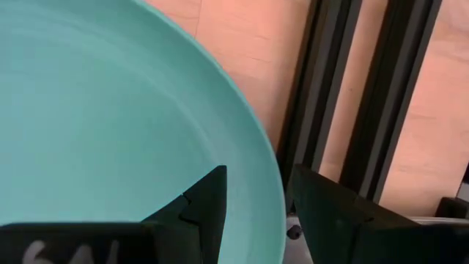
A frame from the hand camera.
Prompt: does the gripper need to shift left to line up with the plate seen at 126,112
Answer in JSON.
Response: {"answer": true}

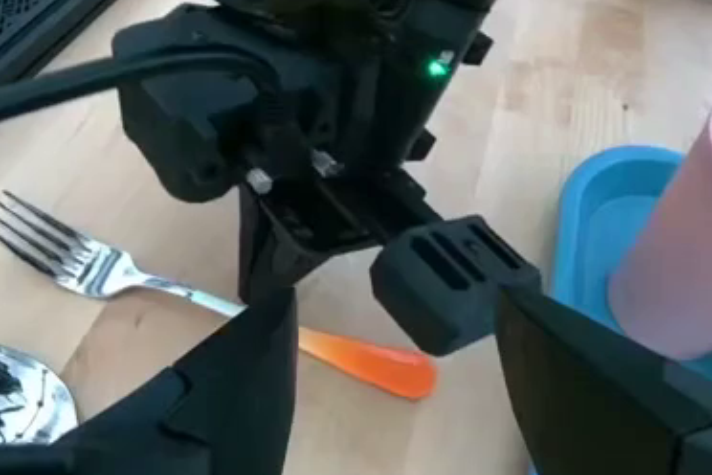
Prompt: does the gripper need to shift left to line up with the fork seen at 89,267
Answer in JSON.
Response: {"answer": true}

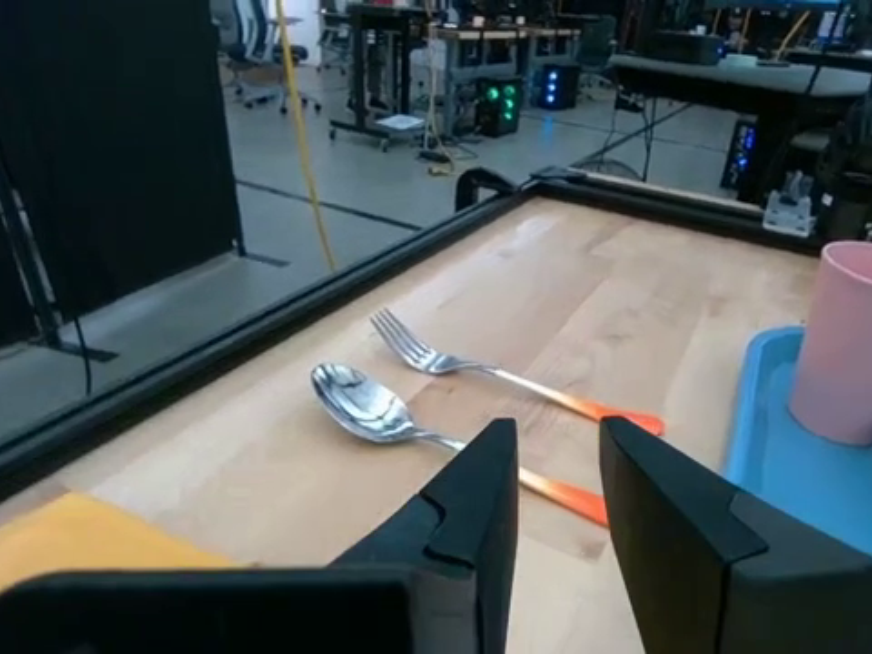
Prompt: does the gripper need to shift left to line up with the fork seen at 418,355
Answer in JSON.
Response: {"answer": true}

